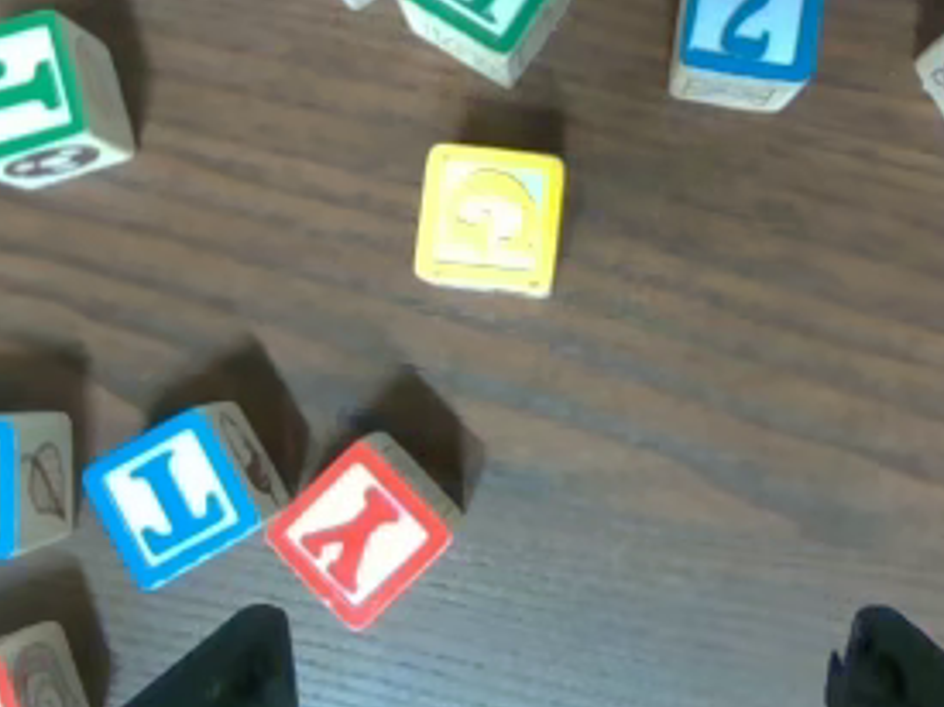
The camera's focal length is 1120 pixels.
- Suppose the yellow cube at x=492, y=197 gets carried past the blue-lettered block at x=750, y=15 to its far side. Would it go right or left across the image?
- right
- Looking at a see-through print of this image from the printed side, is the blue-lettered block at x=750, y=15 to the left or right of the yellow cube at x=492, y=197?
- right
